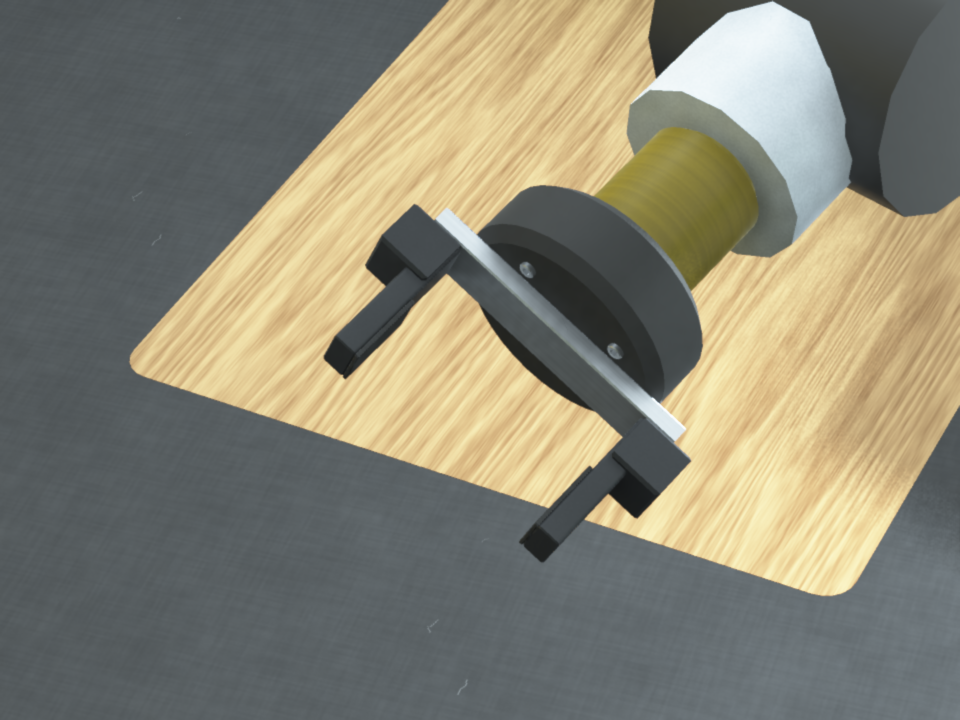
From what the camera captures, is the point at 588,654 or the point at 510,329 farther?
the point at 588,654

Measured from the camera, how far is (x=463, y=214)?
5.034 feet

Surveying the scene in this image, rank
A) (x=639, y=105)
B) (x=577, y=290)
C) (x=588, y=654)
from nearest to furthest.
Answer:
(x=577, y=290)
(x=639, y=105)
(x=588, y=654)

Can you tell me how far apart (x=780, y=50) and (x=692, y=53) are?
0.028 metres

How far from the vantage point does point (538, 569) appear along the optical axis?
1.341 metres

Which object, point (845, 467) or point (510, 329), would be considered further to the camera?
point (845, 467)

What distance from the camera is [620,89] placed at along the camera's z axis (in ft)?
5.287

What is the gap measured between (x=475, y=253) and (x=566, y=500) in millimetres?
77

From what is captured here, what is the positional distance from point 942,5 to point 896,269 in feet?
1.986

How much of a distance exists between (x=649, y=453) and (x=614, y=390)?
21mm

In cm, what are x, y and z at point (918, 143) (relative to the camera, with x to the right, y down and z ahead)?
(13.1, -6.5, 91.7)

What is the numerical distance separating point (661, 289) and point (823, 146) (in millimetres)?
77

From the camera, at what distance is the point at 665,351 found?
0.867 metres

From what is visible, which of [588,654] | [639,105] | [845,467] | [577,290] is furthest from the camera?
[845,467]

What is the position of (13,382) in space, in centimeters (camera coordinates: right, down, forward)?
(-22.0, 1.1, 144.7)

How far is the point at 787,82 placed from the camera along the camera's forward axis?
2.952 feet

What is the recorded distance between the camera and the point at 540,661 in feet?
4.262

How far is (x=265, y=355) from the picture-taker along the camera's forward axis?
145.6 cm

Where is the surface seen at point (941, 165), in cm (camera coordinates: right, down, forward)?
(14.0, -5.9, 93.4)

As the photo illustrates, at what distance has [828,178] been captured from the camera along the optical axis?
908 mm

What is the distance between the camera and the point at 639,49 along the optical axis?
163.9 centimetres

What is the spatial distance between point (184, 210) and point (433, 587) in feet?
0.989

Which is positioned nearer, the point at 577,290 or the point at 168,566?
the point at 577,290
